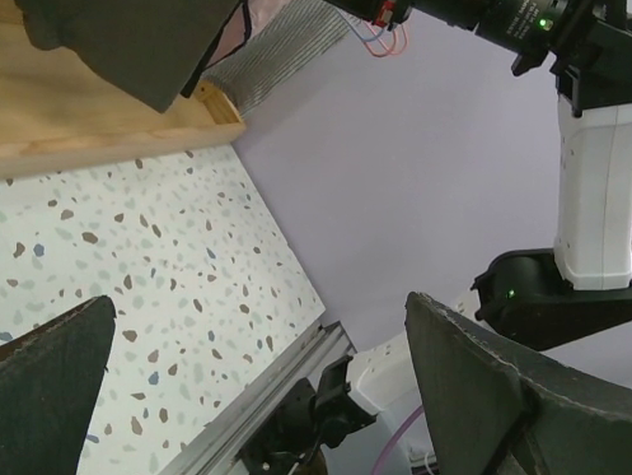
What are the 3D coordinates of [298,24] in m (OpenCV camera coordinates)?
(-0.027, -0.315, 0.721)

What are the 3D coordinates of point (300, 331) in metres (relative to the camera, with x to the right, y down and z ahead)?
(-0.028, 0.162, 0.866)

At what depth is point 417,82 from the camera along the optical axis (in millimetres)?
831

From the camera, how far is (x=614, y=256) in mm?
456

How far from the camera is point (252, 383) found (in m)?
0.707

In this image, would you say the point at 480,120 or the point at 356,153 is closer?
the point at 480,120

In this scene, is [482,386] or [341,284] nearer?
[482,386]

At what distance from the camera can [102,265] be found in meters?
0.581

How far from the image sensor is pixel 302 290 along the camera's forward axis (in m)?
0.933

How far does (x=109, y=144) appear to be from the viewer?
0.612m

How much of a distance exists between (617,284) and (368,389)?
28.6 cm

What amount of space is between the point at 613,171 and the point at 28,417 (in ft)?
1.494

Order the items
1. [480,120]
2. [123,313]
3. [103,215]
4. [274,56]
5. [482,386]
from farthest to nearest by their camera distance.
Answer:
[480,120] → [274,56] → [103,215] → [123,313] → [482,386]

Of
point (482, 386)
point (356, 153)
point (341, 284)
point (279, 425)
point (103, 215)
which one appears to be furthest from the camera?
point (341, 284)

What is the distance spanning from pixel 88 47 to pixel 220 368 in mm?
424

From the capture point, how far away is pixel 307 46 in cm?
72.8

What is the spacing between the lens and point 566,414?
0.070 m

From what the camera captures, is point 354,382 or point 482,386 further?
point 354,382

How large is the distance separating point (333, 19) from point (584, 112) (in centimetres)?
42.4

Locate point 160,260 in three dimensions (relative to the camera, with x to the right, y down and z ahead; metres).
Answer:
(-0.212, 0.031, 0.667)

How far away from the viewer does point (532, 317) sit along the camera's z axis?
48.5 centimetres

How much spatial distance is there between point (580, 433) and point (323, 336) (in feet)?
2.851

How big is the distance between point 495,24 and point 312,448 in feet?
1.777
